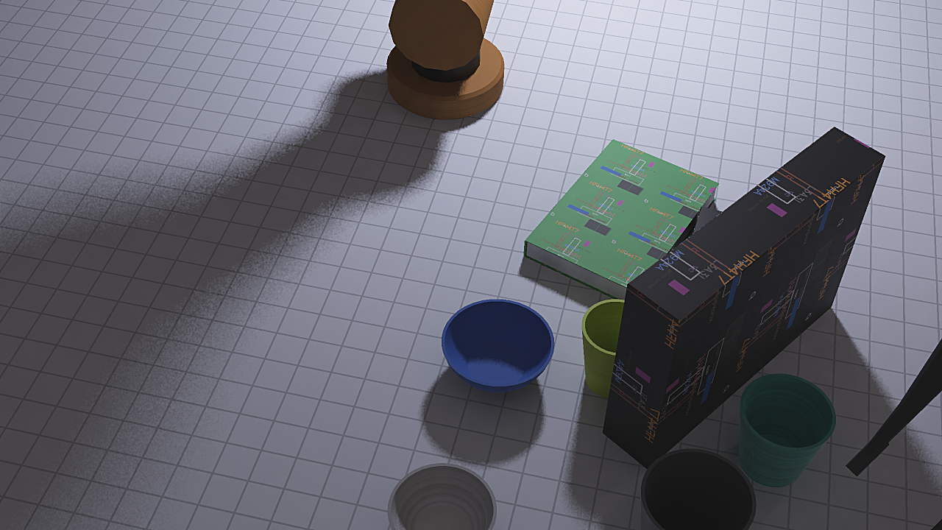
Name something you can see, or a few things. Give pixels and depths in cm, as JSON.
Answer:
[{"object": "bowl", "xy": [497, 344], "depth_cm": 117.5}, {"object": "box", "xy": [736, 294], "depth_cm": 99.1}]

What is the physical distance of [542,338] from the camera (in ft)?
3.787

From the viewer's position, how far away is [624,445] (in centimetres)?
109.2

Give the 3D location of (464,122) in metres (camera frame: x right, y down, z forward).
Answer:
(-0.007, -0.168, 1.411)

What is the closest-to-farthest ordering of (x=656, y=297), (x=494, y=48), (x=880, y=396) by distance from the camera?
(x=656, y=297), (x=880, y=396), (x=494, y=48)

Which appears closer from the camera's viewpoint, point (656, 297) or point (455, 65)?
point (656, 297)

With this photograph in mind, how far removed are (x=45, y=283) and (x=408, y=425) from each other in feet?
1.359

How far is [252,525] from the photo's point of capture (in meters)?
1.037

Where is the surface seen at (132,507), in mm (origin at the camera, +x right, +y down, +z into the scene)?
(-296, 212, 1048)

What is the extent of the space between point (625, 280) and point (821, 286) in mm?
190

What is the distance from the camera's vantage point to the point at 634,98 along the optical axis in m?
1.447

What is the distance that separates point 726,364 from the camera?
1078 mm

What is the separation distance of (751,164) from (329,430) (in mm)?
587

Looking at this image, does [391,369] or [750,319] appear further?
[391,369]

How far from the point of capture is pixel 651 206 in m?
1.284

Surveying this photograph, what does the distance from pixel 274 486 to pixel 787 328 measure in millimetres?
505

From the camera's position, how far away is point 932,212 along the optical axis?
1.320 meters

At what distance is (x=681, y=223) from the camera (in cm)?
126.7
